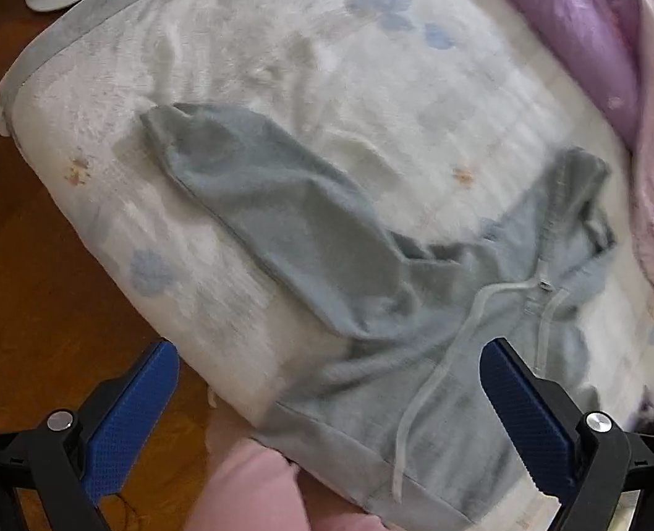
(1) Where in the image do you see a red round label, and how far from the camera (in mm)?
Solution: Not visible.
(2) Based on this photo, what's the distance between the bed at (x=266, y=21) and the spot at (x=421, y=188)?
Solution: 329 millimetres.
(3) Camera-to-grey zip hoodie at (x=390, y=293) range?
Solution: 475 millimetres.
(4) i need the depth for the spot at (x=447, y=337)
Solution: 480 millimetres.
